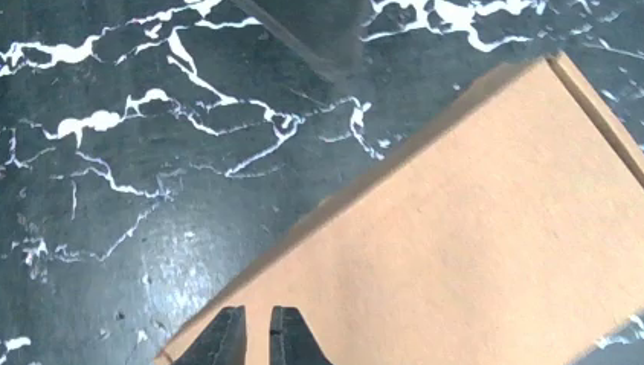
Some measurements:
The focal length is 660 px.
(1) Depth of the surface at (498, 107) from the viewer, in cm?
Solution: The camera is 23.7 cm from the surface at (498, 107).
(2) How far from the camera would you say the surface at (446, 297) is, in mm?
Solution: About 232 mm.
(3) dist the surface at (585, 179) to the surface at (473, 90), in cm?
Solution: Just about 6.6 cm.
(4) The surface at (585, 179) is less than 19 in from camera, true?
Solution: yep
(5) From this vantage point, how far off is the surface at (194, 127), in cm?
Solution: Somewhere near 29.3 cm.
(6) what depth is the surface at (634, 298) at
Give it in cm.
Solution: About 22.9 cm.
